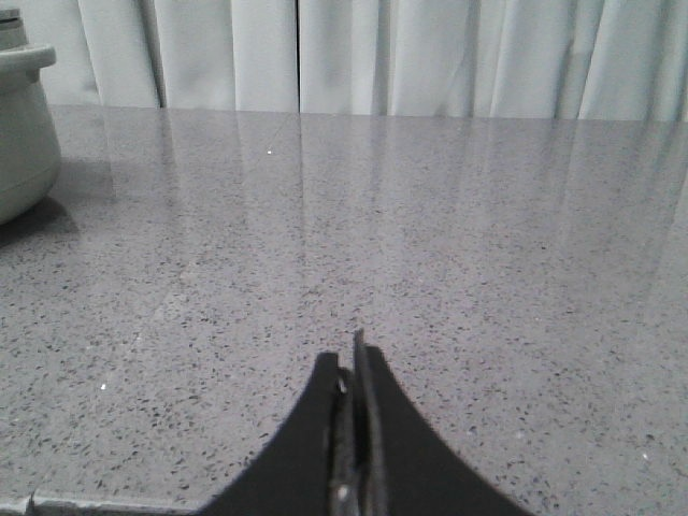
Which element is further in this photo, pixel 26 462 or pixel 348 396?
pixel 26 462

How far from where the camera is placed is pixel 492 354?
262mm

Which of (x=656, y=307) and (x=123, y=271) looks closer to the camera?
(x=656, y=307)

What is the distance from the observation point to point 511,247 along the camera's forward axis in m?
0.371

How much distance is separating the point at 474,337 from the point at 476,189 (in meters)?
0.230

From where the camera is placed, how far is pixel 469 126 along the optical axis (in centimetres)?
69.1

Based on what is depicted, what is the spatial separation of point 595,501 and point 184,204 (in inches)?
13.86

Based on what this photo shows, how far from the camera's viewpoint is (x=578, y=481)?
0.196 m

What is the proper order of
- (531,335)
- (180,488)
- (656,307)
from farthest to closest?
(656,307) → (531,335) → (180,488)

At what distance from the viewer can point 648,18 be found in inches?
26.50

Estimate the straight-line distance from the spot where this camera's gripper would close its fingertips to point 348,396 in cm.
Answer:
2.4

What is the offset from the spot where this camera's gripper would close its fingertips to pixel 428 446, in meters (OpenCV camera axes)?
(0.010, -0.003, -0.040)

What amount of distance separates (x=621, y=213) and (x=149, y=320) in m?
0.364

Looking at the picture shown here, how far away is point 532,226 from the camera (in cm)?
40.4

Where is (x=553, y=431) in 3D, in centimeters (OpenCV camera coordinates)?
(8.7, 7.6, 21.8)

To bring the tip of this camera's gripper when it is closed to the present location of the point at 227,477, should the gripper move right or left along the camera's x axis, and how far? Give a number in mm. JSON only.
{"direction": "left", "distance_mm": 44}

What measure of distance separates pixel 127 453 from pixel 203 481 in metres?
0.034

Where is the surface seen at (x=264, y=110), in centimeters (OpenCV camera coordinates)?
(-10.8, -19.4, 76.0)

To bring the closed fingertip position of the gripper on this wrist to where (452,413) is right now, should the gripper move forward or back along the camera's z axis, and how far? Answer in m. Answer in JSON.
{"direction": "forward", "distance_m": 0.109}

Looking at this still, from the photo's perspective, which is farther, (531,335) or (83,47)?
(83,47)

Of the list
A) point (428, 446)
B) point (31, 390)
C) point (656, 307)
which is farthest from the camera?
point (656, 307)

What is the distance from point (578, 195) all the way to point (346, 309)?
277 mm

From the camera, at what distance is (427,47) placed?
705 millimetres

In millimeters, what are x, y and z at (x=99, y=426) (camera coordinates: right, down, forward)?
(-98, 74, 217)

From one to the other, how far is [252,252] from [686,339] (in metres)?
0.257

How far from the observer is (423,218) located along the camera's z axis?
414mm

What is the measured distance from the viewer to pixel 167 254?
13.94 inches
